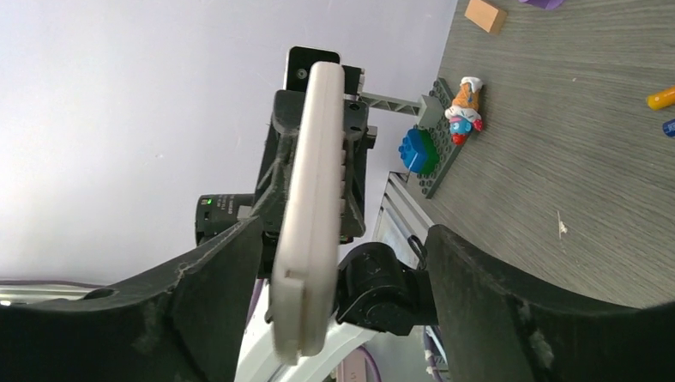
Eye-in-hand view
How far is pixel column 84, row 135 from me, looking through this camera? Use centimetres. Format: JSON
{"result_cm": 59.3}
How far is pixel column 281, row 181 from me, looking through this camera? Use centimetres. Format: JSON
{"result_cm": 18.2}
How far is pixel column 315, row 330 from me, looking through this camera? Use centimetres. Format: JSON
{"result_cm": 11.0}
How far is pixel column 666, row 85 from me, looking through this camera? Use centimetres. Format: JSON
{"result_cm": 23.5}
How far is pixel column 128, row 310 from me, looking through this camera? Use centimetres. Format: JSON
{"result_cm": 6.3}
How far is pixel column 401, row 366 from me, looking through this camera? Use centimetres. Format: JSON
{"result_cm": 55.9}
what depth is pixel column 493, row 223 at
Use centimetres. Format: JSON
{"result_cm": 39.2}
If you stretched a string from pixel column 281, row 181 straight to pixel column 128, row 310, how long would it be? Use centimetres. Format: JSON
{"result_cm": 12.2}
